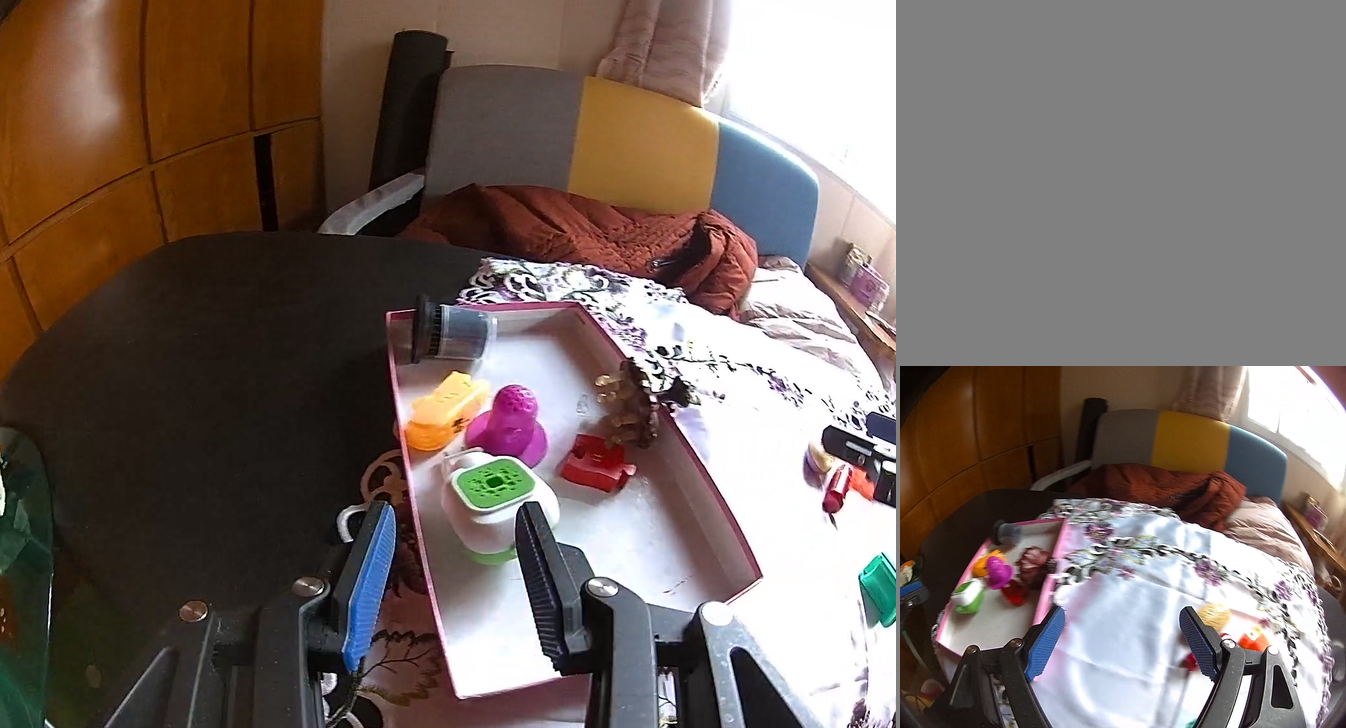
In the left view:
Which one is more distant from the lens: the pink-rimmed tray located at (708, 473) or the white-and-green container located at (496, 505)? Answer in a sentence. Between the pink-rimmed tray located at (708, 473) and the white-and-green container located at (496, 505), the one lying at greater depth is the pink-rimmed tray.
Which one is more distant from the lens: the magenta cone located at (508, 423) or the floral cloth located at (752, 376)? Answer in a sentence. Between the magenta cone located at (508, 423) and the floral cloth located at (752, 376), the one lying at greater depth is the floral cloth.
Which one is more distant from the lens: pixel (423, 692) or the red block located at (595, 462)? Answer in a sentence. Between pixel (423, 692) and the red block located at (595, 462), the one lying at greater depth is the red block located at (595, 462).
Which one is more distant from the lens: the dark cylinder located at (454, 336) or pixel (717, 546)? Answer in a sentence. Between the dark cylinder located at (454, 336) and pixel (717, 546), the one lying at greater depth is the dark cylinder located at (454, 336).
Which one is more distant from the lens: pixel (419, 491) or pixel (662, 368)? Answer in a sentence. Between pixel (419, 491) and pixel (662, 368), the one lying at greater depth is pixel (662, 368).
